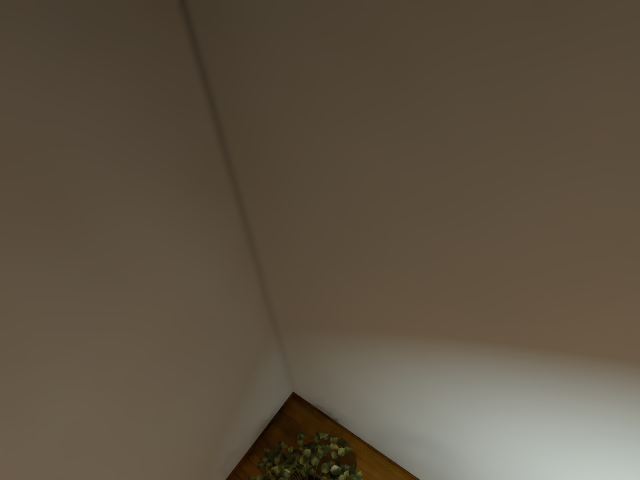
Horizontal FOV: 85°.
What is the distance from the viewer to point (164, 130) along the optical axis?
0.957 m

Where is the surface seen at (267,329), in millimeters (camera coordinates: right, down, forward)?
(-260, 443, 1720)

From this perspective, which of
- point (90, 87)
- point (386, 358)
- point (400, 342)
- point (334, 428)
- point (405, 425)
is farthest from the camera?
point (334, 428)

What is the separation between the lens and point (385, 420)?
162.1cm

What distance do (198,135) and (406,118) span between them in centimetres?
64.5

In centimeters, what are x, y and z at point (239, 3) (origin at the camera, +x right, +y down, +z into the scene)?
(-18.2, -53.6, 78.7)

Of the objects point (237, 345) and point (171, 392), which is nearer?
point (171, 392)

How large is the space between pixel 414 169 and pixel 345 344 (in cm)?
88.7

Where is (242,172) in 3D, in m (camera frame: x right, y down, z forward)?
(-0.258, -0.225, 1.158)

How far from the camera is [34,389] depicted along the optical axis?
897 mm

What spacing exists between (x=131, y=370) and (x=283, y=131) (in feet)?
2.959

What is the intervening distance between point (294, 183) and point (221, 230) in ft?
1.244

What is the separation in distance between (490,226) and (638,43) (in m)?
0.365

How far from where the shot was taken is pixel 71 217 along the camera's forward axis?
83.7cm

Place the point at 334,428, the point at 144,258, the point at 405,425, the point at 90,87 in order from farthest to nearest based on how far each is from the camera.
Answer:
1. the point at 334,428
2. the point at 405,425
3. the point at 144,258
4. the point at 90,87

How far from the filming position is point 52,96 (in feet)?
2.404

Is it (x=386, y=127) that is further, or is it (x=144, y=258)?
(x=144, y=258)

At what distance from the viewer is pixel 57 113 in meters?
0.749

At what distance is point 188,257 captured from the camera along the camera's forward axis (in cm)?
116.9

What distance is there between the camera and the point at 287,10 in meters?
0.727

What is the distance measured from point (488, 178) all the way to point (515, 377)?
0.602 meters

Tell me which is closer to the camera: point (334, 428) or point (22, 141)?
point (22, 141)

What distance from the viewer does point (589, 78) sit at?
506 mm
